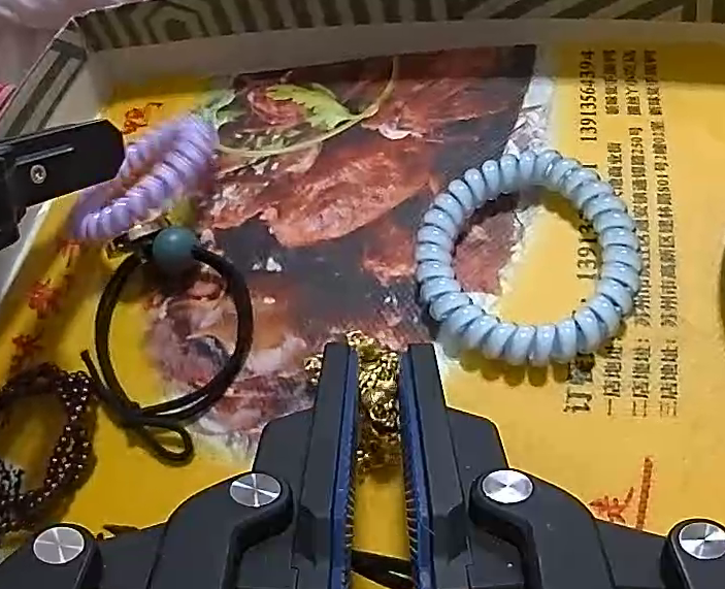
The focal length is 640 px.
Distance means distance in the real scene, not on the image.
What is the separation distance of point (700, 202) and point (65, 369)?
0.582 ft

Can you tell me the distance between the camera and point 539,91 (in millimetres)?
173

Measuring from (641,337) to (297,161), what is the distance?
108 millimetres

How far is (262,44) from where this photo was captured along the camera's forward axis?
205mm

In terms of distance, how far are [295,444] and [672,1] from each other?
0.509 ft

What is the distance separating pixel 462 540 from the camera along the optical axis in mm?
73

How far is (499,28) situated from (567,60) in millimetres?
23

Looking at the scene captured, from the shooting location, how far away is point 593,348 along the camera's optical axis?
128 millimetres

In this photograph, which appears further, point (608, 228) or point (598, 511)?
point (608, 228)

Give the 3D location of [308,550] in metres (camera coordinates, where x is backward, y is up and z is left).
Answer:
(-0.073, -0.031, 0.006)

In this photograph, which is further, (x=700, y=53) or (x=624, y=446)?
(x=700, y=53)

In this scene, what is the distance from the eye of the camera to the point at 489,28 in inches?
7.00

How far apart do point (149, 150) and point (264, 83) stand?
5.0 cm

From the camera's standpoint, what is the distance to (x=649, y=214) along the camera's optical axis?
144 millimetres

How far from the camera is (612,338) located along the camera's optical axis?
0.133 m

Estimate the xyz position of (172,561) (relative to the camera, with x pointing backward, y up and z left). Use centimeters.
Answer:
(-6.5, -3.1, 2.1)

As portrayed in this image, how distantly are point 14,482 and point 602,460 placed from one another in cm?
15.0

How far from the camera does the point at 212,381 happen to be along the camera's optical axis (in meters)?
0.152

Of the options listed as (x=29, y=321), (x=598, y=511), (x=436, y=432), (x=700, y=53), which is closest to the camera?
(x=436, y=432)

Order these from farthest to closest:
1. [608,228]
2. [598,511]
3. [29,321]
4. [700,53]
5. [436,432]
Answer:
[29,321]
[700,53]
[608,228]
[598,511]
[436,432]

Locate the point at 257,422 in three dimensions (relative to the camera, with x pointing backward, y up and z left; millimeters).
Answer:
(-145, -30, 24)

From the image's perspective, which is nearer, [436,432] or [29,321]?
[436,432]

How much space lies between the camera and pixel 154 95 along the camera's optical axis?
224 millimetres
